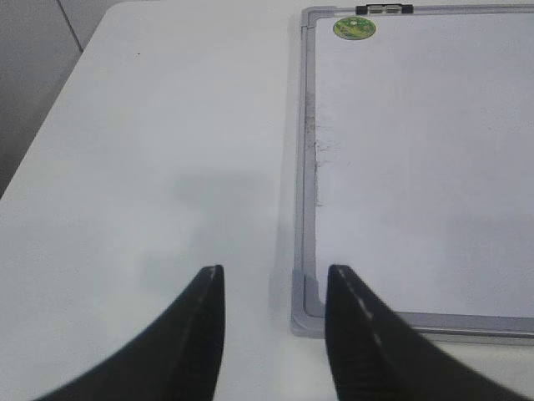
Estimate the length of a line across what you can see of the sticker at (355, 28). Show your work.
True size ≈ 4.9 cm
Edges: (334, 28), (375, 28)
Size in the image = 375 − 334 = 41 px
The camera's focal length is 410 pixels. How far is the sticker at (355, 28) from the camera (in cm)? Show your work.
Distance from the camera = focal length × true size / size in the image = 410 × 4.9 / 41 = 49.0 cm
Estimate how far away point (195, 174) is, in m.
0.389
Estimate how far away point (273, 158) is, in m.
0.395
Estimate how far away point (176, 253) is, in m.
0.339
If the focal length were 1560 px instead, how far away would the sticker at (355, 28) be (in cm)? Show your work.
Distance from the camera = focal length × true size / size in the image = 1560 × 4.9 / 41 = 186.4 cm
